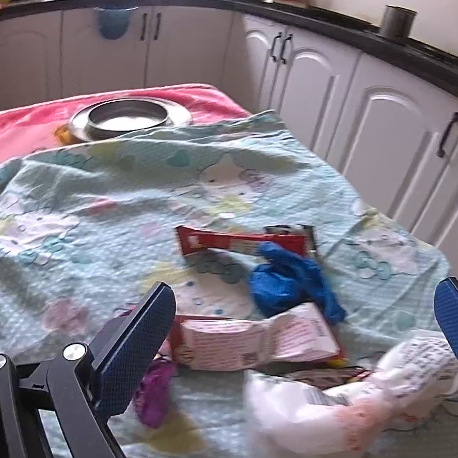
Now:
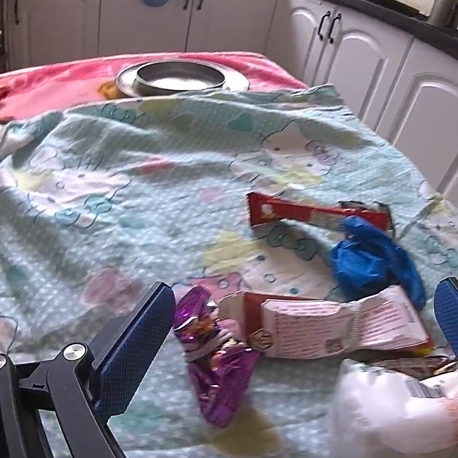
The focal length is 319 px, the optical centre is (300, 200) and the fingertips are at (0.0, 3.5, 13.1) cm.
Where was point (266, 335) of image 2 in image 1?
[188, 350]
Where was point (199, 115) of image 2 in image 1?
[140, 155]
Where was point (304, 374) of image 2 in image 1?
[227, 384]
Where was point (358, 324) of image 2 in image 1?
[270, 339]
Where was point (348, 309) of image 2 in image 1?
[260, 326]
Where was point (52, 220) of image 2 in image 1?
[16, 259]
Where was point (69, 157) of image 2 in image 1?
[29, 202]
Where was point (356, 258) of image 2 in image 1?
[270, 280]
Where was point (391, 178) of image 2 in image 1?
[323, 198]
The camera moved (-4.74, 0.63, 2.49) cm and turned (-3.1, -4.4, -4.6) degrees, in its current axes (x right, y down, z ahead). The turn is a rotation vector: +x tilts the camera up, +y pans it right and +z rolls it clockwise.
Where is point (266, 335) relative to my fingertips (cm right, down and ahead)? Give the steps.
Match in image 1: (188, 350)
Lens distortion: too large to triangulate
Estimated depth ~ 16.8 cm
Right of the camera ~ -1.9 cm
Down from the camera ~ 7.7 cm
From the fingertips = (right, down, depth) - fingertips = (-1.9, 7.7, 16.8) - (0.0, 3.5, 13.1) = (-1.9, 4.2, 3.7) cm
Is that point where the fingertips would close? no
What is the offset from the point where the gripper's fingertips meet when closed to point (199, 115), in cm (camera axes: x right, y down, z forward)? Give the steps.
Match in image 1: (140, 155)
Lens distortion: too large to triangulate
Estimated depth ~ 32.7 cm
Right of the camera ~ -11.0 cm
Down from the camera ~ -9.2 cm
From the fingertips = (right, down, depth) - fingertips = (-11.0, -9.2, 32.7) - (0.0, 3.5, 13.1) = (-11.0, -12.7, 19.6) cm
Is that point where the fingertips would close? no
